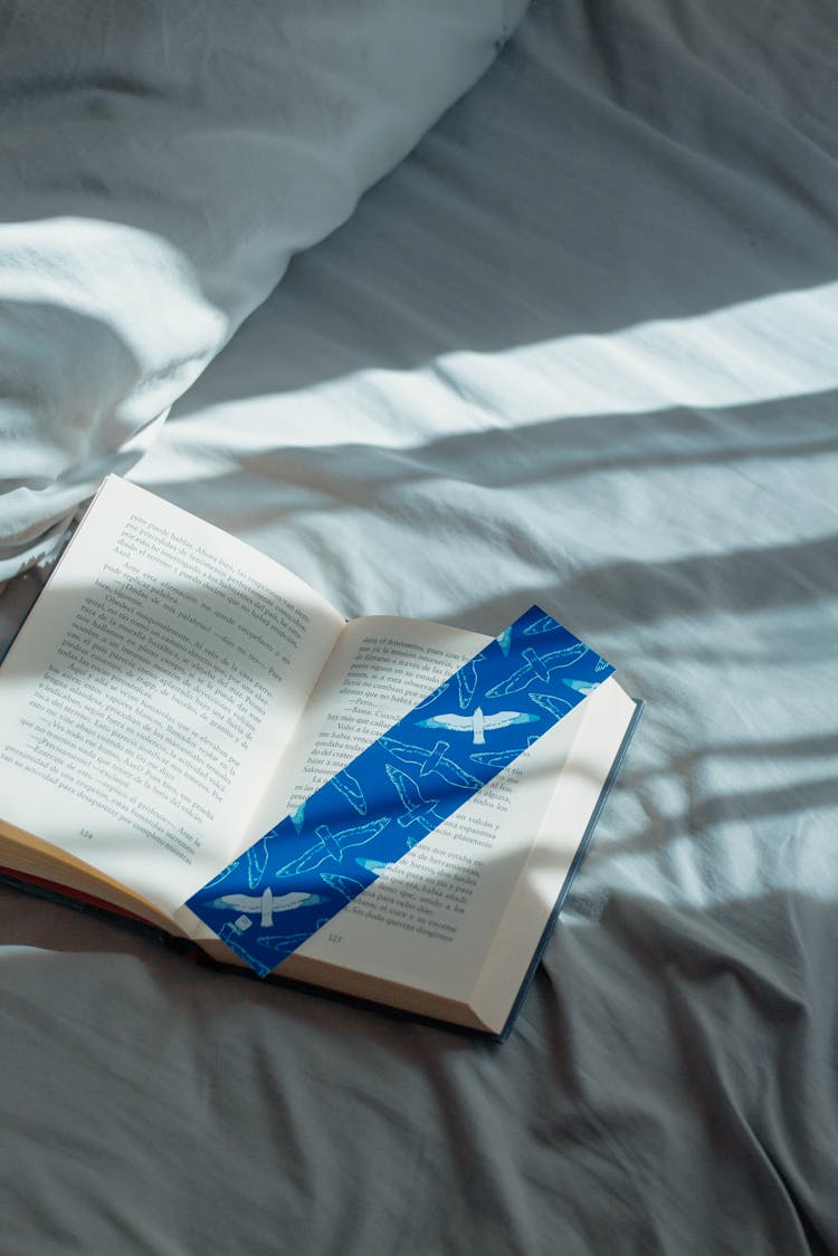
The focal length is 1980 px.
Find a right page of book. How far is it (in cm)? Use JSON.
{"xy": [451, 857], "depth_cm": 93.4}
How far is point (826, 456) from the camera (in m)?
1.120
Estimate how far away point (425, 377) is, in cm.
114.5
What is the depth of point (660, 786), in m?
0.989
